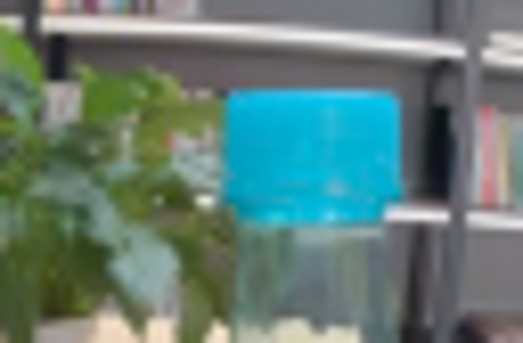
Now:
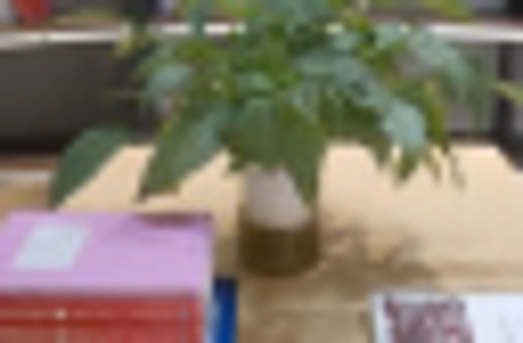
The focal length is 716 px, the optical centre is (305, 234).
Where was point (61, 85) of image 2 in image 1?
out of view
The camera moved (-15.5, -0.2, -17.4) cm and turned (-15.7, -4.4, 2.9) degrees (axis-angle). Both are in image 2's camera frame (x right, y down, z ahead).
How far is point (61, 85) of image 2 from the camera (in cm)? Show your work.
Match in image 1: out of view, so can't triangulate
Depth ≈ 220.3 cm
